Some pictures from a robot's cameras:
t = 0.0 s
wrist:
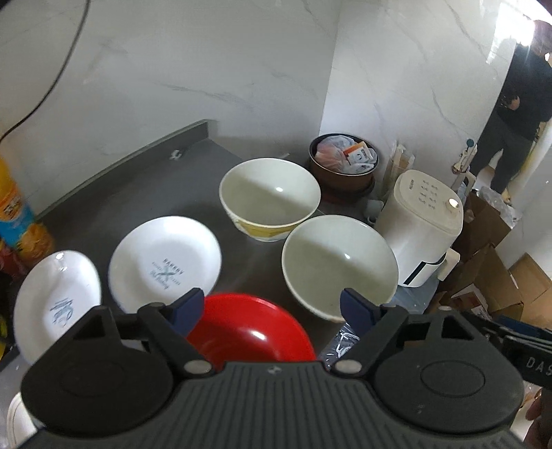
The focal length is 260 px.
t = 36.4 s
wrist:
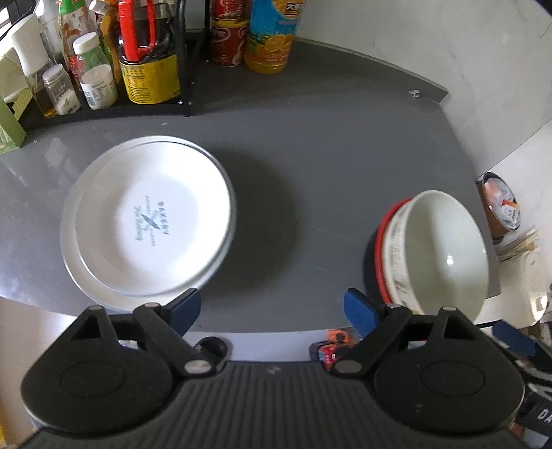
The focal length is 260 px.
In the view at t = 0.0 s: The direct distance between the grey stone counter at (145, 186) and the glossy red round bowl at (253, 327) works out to 368 mm.
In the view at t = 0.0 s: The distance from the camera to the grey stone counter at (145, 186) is 475 mm.
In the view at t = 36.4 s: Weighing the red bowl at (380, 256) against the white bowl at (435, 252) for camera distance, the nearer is the red bowl.
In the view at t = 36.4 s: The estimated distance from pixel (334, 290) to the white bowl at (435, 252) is 142 mm.
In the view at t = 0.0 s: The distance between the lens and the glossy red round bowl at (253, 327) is 279 mm.
